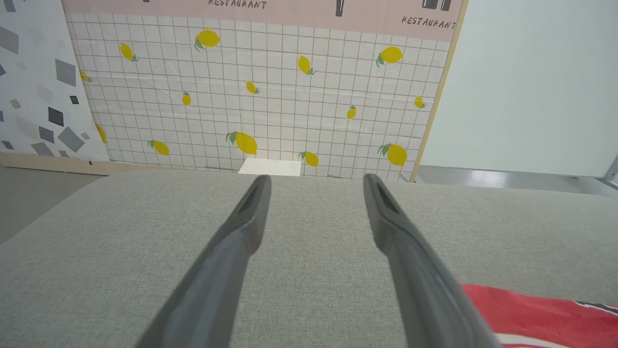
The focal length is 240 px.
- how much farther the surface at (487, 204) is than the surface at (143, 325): 19.9 cm
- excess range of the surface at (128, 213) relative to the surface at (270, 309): 10.8 cm
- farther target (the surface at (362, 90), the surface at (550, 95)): The surface at (550, 95)
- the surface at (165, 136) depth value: 91.7 cm
